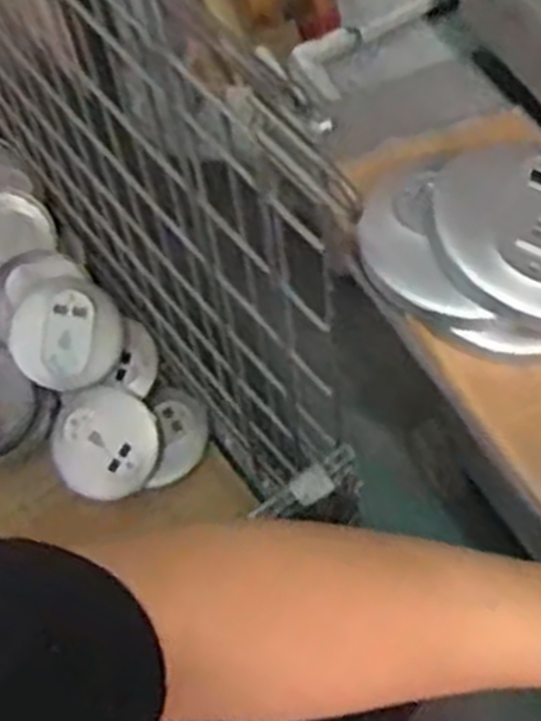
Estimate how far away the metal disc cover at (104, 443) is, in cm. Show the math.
Edges: (104, 385), (104, 501)
Real size ≈ 13.8 cm
Size in pixels = 501 − 385 = 116 px
Focal length ≈ 990 px
Distance from the camera = focal length × real size / size in pixels = 990 × 13.8 / 116 = 117.8 cm
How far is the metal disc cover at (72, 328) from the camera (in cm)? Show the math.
Edges: (7, 335), (123, 335)
Real size ≈ 14.1 cm
Size in pixels = 123 − 7 = 116 px
Distance from the camera = focal length × real size / size in pixels = 990 × 14.1 / 116 = 120.3 cm
